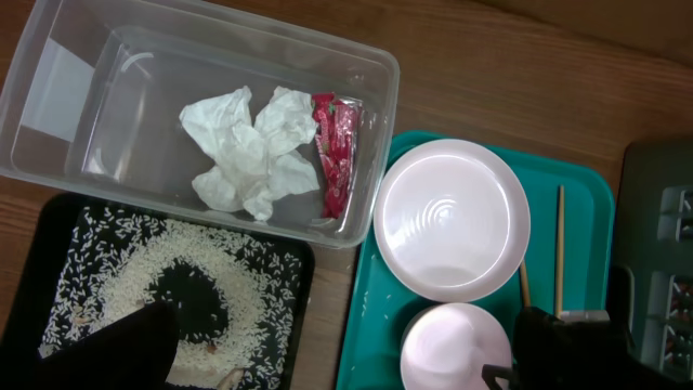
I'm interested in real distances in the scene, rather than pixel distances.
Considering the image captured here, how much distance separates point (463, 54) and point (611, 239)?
29.9 cm

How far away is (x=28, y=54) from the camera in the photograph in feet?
0.955

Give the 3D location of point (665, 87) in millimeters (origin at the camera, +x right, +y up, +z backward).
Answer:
(436, 150, -478)

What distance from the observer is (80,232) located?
1.220 feet

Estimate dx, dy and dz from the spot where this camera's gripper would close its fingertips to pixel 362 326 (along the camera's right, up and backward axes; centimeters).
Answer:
(1.7, -11.3, -30.2)

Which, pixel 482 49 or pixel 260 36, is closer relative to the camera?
pixel 260 36

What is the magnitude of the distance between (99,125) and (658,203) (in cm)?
63.5

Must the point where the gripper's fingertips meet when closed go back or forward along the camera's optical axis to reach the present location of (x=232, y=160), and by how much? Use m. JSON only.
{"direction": "forward", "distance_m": 0.269}

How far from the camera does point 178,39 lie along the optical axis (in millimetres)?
388

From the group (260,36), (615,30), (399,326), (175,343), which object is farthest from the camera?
(615,30)

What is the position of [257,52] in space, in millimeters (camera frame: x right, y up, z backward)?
(-98, 156, -381)

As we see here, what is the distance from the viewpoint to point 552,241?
0.434m

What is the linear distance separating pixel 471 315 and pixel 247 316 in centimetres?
24.6

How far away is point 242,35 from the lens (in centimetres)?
34.0

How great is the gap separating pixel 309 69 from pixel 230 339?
1.010 ft

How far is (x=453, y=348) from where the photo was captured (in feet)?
1.319

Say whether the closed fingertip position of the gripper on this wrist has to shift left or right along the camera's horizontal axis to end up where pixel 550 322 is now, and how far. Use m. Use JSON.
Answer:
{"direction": "right", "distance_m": 0.048}

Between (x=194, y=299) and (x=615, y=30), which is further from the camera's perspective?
(x=615, y=30)

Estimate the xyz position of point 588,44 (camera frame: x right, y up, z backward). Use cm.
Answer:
(32.6, 20.5, -47.0)

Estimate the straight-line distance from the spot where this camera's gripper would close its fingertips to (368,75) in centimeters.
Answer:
30.6

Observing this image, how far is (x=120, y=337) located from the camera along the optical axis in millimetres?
72

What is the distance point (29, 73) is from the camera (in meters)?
0.296

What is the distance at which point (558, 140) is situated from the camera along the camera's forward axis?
0.452 m

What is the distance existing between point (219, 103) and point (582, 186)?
0.452 metres

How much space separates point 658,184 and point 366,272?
1.172 ft

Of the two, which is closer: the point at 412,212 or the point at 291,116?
the point at 291,116

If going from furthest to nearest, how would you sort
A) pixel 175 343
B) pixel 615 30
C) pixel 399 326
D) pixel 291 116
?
pixel 615 30 → pixel 399 326 → pixel 291 116 → pixel 175 343
